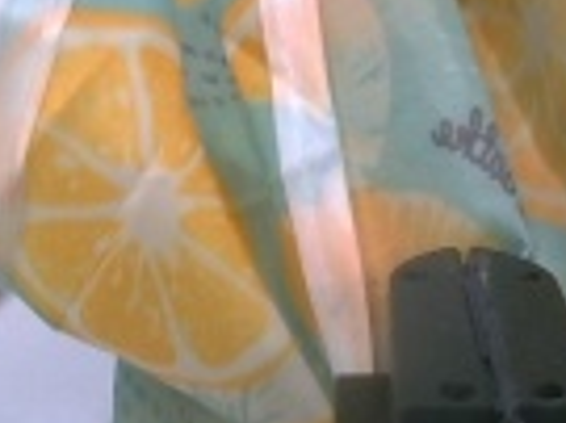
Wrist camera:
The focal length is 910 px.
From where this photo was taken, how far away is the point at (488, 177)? Around 4.3 inches.
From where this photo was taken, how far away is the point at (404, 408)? Around 3.1 inches.
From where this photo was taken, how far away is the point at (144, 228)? Around 4.3 inches.
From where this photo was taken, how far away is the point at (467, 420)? Around 3.1 inches.
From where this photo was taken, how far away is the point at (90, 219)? Around 4.3 inches.
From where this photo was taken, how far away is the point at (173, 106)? Around 4.4 inches.
